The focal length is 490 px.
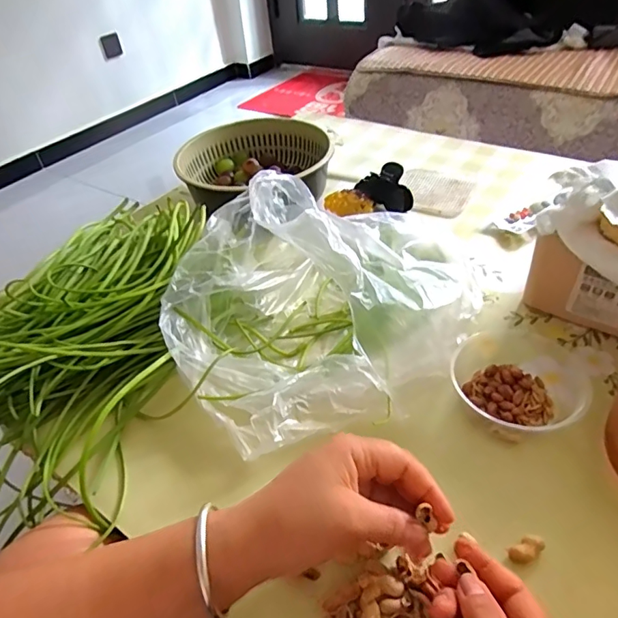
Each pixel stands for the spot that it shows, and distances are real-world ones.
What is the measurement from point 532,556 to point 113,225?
555 millimetres

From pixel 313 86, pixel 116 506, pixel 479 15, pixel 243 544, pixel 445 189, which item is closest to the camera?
pixel 243 544

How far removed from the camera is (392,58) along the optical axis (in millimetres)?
1391

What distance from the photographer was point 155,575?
284mm

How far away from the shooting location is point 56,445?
0.44 meters

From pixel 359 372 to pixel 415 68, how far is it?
1144 mm

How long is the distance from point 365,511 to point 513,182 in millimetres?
622

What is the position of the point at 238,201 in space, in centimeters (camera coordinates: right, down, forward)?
(-8.3, -12.6, 57.1)

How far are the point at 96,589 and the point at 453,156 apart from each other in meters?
0.76

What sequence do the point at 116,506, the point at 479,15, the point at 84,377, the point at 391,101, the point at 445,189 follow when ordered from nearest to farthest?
the point at 116,506
the point at 84,377
the point at 445,189
the point at 391,101
the point at 479,15

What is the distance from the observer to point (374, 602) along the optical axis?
318mm

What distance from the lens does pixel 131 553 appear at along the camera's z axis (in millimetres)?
297

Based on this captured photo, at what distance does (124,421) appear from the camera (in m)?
0.45

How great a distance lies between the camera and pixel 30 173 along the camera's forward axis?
6.648 feet

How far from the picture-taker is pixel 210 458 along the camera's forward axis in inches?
16.29

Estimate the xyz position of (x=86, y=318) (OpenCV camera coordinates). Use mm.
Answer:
(-214, 10, 469)

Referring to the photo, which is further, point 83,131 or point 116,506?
point 83,131

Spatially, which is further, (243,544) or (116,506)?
(116,506)

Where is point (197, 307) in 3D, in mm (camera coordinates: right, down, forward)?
(-113, -2, 494)

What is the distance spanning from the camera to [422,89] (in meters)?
1.28

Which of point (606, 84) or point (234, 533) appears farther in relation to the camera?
point (606, 84)

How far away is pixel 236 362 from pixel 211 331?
0.185ft

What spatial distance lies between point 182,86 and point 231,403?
2.59 m
